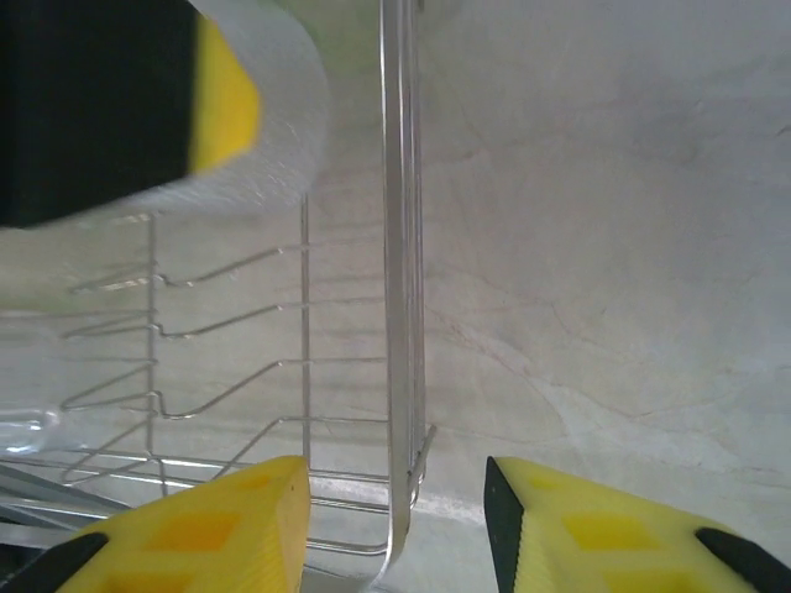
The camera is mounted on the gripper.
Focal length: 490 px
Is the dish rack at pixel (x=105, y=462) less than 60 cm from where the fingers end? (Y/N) Y
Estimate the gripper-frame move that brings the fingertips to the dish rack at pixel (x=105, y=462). 20.3 cm left, 18.1 cm down, 18.4 cm forward
